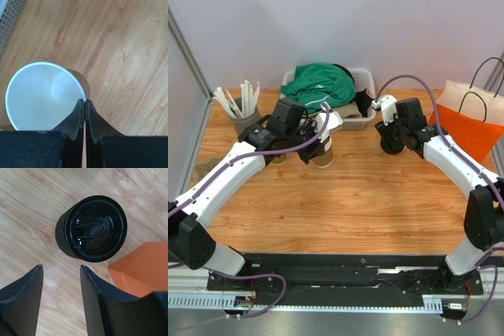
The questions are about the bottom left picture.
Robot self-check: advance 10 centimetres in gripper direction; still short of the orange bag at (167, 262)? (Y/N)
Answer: N
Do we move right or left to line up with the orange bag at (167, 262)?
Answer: right
